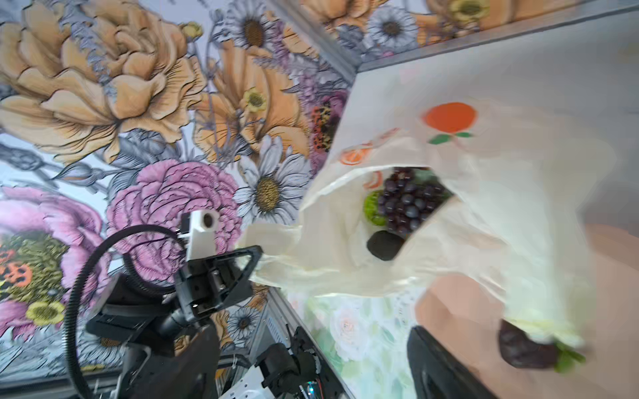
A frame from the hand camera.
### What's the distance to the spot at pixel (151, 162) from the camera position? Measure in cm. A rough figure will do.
53 cm

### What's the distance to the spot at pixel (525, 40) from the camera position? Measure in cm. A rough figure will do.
37 cm

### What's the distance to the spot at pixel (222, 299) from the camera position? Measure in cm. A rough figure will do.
29 cm

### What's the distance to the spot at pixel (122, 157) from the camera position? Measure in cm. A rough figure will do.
50 cm

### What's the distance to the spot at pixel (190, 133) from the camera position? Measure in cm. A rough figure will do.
55 cm

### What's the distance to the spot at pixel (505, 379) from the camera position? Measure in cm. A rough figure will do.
29 cm

